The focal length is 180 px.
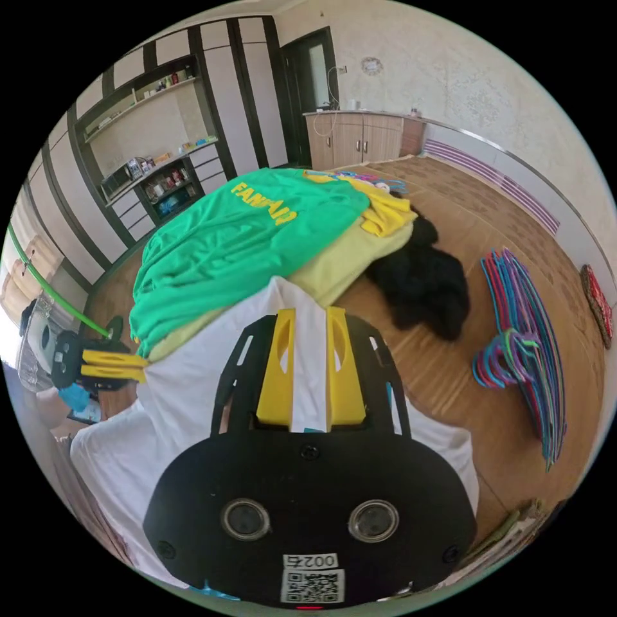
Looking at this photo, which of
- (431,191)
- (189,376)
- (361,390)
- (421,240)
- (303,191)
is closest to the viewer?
(361,390)

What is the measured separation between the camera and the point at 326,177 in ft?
2.038

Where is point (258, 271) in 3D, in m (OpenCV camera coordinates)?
(-0.107, -0.083, 0.353)

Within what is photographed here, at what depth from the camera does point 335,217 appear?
0.389m

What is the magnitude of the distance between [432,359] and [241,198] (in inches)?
33.50

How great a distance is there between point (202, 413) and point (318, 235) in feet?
1.470

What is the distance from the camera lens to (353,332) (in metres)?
0.096

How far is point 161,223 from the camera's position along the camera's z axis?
2509 mm

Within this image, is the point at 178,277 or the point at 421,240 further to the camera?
the point at 421,240

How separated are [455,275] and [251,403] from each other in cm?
46.9

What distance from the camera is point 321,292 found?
0.383 metres

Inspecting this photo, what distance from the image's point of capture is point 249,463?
0.132 ft

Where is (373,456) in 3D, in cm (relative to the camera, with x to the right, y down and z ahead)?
(1.9, 4.4, 4.3)

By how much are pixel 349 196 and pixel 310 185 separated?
0.231 meters

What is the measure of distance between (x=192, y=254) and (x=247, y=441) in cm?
57.5

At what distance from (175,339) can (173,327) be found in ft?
0.089

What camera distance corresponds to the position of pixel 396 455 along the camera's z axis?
0.137 ft

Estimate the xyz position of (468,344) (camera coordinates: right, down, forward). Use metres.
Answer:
(0.401, 0.081, 0.344)

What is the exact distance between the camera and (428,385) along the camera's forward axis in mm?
311

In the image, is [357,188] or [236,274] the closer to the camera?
[236,274]

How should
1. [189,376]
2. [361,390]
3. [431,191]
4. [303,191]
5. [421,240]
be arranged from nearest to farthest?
[361,390] < [189,376] < [421,240] < [303,191] < [431,191]

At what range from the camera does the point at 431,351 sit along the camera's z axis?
346 mm

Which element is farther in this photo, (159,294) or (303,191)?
(303,191)
